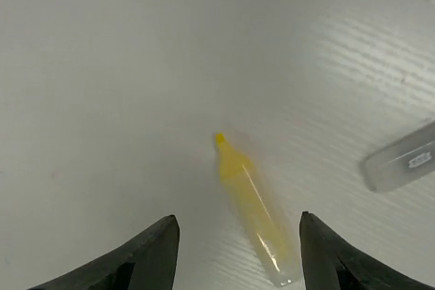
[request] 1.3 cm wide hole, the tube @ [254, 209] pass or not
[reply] no
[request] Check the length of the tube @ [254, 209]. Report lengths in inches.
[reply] close to 4.2 in
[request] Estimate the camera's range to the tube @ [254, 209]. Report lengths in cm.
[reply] Looks like 23.0 cm.
